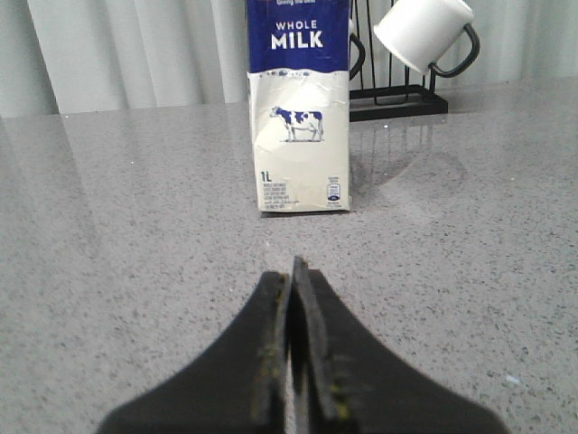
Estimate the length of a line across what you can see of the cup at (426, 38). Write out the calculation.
True size ≈ 11.8 cm
Opposite edges: (378, 38), (478, 38)
Apparent size = 478 − 378 = 100 px
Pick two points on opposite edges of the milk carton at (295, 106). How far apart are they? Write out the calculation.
True size ≈ 7.2 cm
Opposite edges: (249, 106), (348, 106)
Apparent size = 348 − 249 = 99 px
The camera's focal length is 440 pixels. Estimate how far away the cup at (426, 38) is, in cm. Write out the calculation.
Distance = focal length × true size / apparent size = 440 × 11.8 / 100 = 51.9 cm
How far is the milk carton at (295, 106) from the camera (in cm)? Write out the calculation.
Distance = focal length × true size / apparent size = 440 × 7.2 / 99 = 32.0 cm
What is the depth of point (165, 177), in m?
0.467
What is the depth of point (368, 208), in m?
0.365
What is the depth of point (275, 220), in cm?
36.0
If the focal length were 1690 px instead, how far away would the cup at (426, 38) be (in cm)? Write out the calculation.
Distance = focal length × true size / apparent size = 1690 × 11.8 / 100 = 199.4 cm
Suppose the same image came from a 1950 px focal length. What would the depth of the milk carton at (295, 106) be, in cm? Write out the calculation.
Distance = focal length × true size / apparent size = 1950 × 7.2 / 99 = 141.8 cm
